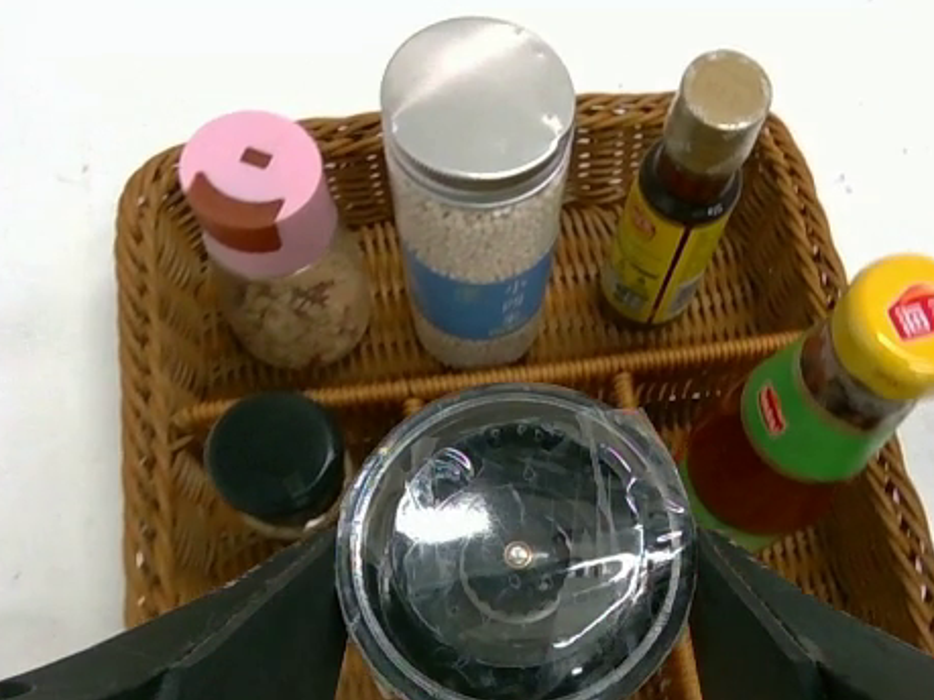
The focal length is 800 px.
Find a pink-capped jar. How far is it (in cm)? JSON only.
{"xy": [287, 273], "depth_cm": 28.8}
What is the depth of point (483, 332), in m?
0.319
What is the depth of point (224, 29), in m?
0.422
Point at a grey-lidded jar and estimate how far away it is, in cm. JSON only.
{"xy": [479, 96], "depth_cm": 23.0}
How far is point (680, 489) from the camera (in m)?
0.143
